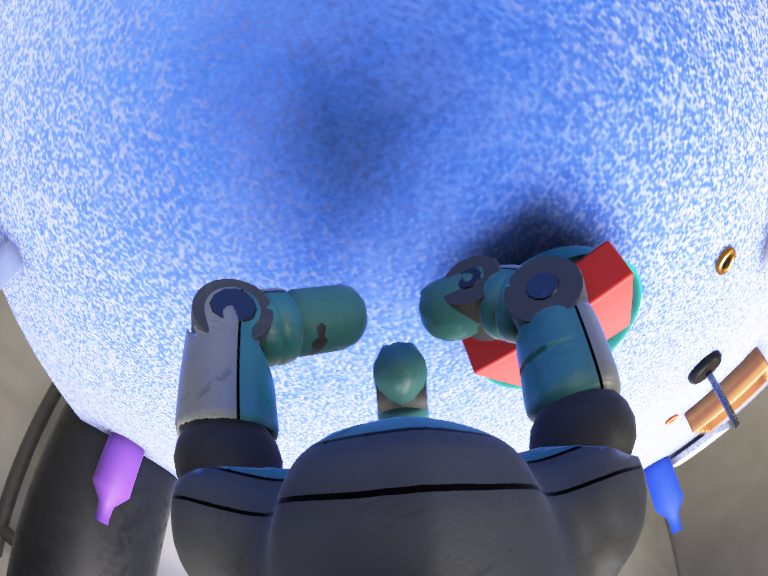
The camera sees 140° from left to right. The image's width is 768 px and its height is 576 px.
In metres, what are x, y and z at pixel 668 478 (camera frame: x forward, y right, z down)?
(0.622, 0.995, 0.666)

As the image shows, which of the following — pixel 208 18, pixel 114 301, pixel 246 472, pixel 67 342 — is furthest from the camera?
pixel 67 342

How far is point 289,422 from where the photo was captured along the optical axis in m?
0.312

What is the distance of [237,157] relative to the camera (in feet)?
0.456

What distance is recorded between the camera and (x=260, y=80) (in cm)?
11.5

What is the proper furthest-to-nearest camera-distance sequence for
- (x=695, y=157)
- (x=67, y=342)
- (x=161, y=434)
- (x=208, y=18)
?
1. (x=161, y=434)
2. (x=67, y=342)
3. (x=695, y=157)
4. (x=208, y=18)

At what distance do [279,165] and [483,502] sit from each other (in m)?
0.157

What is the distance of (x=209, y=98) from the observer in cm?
11.8

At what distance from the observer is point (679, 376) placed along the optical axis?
0.298 metres

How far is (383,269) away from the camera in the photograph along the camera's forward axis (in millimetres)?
184

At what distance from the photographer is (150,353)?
0.244 m

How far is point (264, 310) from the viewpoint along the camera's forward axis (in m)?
0.081

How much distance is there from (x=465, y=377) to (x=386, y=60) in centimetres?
23.7

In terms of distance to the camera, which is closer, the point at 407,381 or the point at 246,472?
the point at 246,472

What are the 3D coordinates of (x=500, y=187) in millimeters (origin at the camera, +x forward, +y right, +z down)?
(151, 61, -53)

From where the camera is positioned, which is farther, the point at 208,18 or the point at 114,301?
the point at 114,301

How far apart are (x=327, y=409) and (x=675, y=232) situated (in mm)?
343

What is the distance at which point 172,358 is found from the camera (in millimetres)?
247

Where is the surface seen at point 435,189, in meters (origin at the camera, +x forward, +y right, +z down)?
(0.153, 0.026, -0.050)

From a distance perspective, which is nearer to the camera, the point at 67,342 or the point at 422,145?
the point at 422,145

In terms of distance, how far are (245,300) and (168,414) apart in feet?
1.296

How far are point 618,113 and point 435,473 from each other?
0.621 feet

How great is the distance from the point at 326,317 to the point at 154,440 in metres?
0.580
